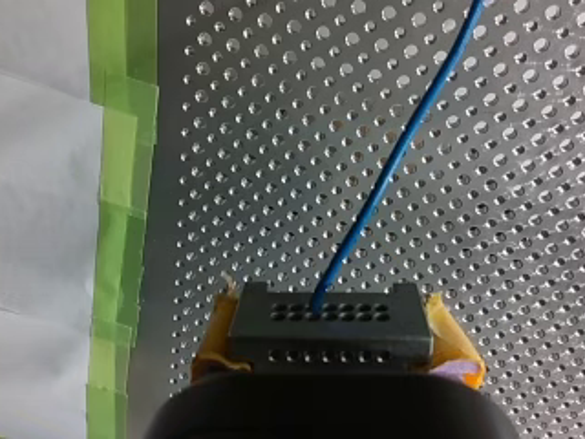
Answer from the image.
Prompt: Between the spot at (532, 92) and the spot at (505, 311), which is nearer the lens? Return JSON.
Response: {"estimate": "spot at (532, 92)"}

Prompt: How far does the spot at (532, 92) sit from the spot at (42, 158)? Answer in inches. A rough figure will do. Return JSON.
Response: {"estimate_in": 15}

Prompt: How far from the camera would you say the spot at (468, 213) is? Answer in inches. A rough figure will do. Return JSON.
Response: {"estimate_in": 16}

Prompt: Estimate how far the spot at (227, 169) lies from the spot at (148, 101) in the physical scene. Answer in inches. A rough figure will do. Return JSON.
Response: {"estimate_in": 3}

Prompt: What is the direct line distance between the spot at (468, 213) and the spot at (77, 99)? Answer in inches. A rough figure will do. Return JSON.
Response: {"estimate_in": 12}

Prompt: what depth is the spot at (77, 99) at
Answer in inches. A rough figure will do. Return JSON.
Response: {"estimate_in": 17}

Prompt: So how far away from us is the spot at (148, 101) in this picture? Answer in inches. A rough figure will do. Return JSON.
Response: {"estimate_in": 16}

